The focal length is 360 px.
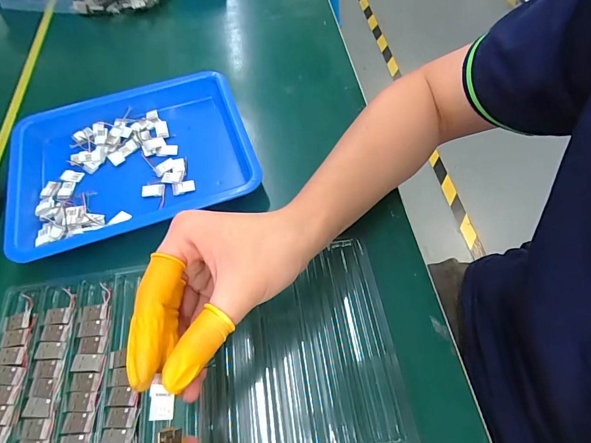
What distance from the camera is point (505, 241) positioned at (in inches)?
43.94

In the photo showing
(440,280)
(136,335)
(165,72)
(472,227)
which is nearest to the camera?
(136,335)

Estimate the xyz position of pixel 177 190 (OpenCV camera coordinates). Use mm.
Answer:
(-110, -30, 340)

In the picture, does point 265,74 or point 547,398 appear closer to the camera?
point 547,398

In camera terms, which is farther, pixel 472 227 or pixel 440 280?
pixel 472 227

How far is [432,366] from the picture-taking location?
0.854 ft

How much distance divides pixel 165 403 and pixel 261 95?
1.074 ft

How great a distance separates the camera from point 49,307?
0.29 m

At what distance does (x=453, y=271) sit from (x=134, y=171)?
409mm

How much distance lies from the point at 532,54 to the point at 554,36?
0.01 m

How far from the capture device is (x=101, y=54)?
52.3 centimetres

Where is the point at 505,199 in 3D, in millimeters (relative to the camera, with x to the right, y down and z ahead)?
(672, -71, 1138)

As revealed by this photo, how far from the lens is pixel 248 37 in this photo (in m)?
0.46

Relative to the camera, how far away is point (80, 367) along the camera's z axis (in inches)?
10.32

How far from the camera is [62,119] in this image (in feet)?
1.23

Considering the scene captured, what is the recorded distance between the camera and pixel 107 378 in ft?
0.86

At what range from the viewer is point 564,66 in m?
0.23

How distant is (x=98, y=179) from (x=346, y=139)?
24.0cm

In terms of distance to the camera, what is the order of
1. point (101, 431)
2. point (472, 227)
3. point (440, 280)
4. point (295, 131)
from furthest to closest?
point (472, 227) → point (440, 280) → point (295, 131) → point (101, 431)

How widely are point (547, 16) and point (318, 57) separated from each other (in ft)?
0.82

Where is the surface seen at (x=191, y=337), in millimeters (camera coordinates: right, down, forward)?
(-52, 58, 182)

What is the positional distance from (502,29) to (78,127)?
1.325 ft

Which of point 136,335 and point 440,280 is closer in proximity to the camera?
point 136,335
